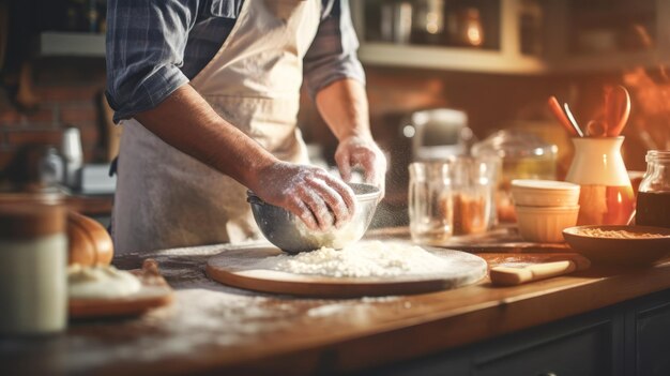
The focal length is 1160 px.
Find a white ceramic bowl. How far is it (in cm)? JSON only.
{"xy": [544, 193], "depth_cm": 207.9}
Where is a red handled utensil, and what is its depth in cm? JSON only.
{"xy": [561, 116], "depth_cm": 215.1}
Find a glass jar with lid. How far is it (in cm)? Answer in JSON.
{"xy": [517, 163], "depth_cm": 243.1}
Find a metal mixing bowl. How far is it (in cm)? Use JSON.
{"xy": [306, 237], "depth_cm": 185.4}
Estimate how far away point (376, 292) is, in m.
1.661
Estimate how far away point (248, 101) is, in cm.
218.3
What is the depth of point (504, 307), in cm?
162.7
